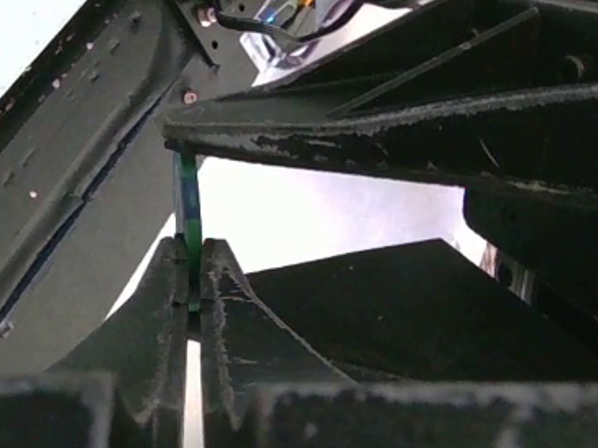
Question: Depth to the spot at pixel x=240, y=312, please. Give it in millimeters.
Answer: Roughly 101 mm from the viewpoint.

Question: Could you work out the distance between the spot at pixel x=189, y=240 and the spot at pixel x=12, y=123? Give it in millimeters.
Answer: My estimate is 253 mm.

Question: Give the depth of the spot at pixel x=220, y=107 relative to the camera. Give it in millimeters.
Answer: Estimated at 144 mm.

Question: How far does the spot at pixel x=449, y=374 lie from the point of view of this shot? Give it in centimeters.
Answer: It's about 14.1 cm away.

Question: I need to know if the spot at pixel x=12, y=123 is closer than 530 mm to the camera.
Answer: Yes

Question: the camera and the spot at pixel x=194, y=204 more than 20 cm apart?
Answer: No

